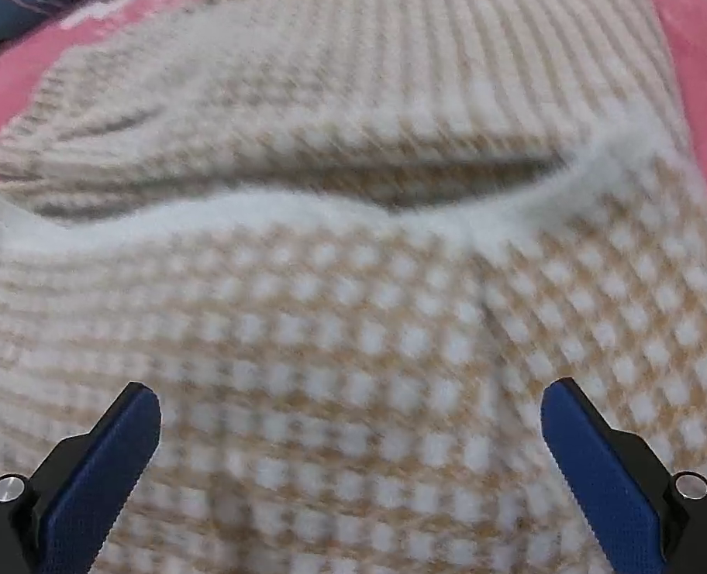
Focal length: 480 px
Question: Give me the depth of point (305, 321). Measure in centimeters. Answer in a sentence.
Answer: I'd estimate 15.5 cm.

Question: Give me the depth of point (8, 304). Measure in centimeters. Answer in a sentence.
Answer: I'd estimate 20.7 cm.

Question: Give me the depth of point (579, 381). Measure in centimeters. Answer in a sentence.
Answer: I'd estimate 13.7 cm.

Question: Give me the depth of point (561, 393). Measure in centimeters. Answer in a sentence.
Answer: I'd estimate 10.2 cm.

Question: Give me the depth of point (443, 569). Measure in centimeters. Answer in a sentence.
Answer: I'd estimate 11.7 cm.

Question: Give me the depth of point (287, 491). Measure in centimeters. Answer in a sentence.
Answer: I'd estimate 13.4 cm.

